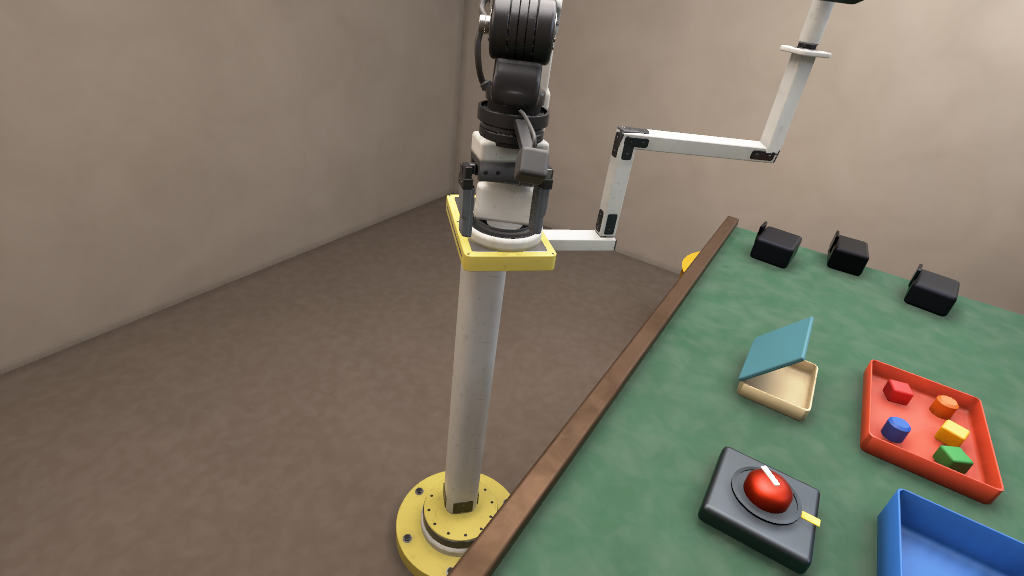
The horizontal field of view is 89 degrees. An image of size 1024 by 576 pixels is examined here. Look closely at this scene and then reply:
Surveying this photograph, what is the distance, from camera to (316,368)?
206.7cm

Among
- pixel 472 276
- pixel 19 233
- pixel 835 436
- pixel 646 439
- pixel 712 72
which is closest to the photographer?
pixel 646 439

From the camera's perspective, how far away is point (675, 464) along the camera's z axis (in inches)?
29.43

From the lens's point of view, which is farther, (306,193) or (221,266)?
(306,193)

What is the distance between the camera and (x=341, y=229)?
299.9 centimetres

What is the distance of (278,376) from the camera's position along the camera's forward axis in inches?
78.92

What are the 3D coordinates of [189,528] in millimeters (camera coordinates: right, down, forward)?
(-895, 667, 1459)

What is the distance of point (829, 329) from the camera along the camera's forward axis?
1115mm

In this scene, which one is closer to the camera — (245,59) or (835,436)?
(835,436)

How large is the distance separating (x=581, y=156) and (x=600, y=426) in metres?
2.583

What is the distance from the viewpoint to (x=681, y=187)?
2913 millimetres

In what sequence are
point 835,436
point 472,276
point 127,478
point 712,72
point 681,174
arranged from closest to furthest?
point 835,436 → point 472,276 → point 127,478 → point 712,72 → point 681,174

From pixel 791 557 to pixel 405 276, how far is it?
232.6cm

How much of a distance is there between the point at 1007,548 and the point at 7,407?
252.0 cm

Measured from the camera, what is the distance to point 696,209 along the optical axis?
2915 millimetres

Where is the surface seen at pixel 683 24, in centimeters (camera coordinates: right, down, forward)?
(84.7, -130.1, 259.7)

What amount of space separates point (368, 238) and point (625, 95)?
165.2cm

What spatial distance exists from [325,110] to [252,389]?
56.14 inches

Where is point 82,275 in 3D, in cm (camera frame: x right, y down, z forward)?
(-159.9, -4.7, 195.8)

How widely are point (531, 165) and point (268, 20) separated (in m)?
2.295

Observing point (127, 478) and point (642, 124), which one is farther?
point (642, 124)

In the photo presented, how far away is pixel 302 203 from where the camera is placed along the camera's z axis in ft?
8.853

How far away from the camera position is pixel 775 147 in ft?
3.105
